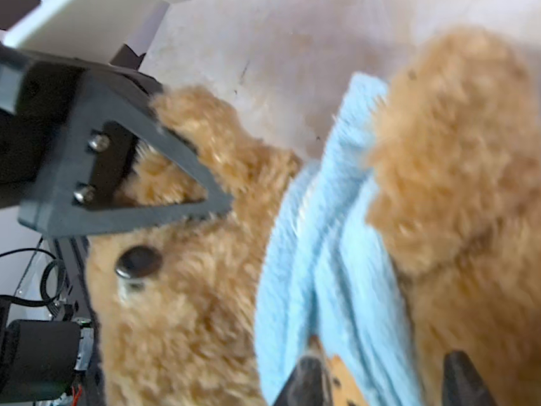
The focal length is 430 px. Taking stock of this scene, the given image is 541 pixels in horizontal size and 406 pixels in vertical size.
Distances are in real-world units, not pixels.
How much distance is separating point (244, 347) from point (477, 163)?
0.099 meters

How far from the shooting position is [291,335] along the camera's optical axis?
0.138 metres

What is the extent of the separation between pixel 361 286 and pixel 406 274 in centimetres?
1.3

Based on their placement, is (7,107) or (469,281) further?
(7,107)

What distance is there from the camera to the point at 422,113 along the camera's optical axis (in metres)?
0.104

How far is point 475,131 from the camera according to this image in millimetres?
100

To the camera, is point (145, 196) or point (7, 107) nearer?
point (7, 107)

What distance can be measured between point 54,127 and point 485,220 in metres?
0.173

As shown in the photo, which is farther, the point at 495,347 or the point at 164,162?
the point at 164,162

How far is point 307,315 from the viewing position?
0.438 ft

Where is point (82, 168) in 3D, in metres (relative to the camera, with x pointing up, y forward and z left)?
(0.015, 0.200, 0.073)

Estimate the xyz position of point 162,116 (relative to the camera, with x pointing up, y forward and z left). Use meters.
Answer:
(0.034, 0.186, 0.041)

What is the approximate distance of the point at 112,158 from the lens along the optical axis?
20.4cm

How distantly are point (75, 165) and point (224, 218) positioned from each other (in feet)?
0.211

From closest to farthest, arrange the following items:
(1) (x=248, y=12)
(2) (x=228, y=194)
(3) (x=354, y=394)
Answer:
(3) (x=354, y=394)
(2) (x=228, y=194)
(1) (x=248, y=12)

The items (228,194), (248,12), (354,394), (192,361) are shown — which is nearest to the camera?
(354,394)

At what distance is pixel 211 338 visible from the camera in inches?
6.33

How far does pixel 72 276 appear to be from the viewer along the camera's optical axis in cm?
58.2

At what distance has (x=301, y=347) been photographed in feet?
0.441

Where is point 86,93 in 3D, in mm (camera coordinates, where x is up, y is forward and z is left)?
(43, 193, 71)

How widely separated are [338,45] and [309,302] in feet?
0.753

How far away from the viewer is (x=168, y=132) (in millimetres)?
189

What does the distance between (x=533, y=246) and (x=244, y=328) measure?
0.321 ft
